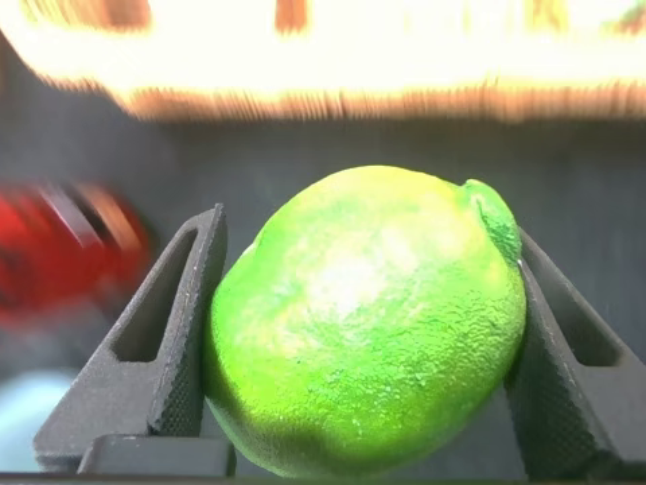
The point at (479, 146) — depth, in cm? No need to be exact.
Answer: 22 centimeters.
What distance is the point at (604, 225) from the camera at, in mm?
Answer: 211 millimeters.
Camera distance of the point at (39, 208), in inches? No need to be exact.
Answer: 7 inches.
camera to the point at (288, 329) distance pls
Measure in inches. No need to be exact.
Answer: 3 inches.
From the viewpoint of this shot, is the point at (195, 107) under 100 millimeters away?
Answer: Nope.
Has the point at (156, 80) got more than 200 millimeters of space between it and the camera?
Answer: Nope.
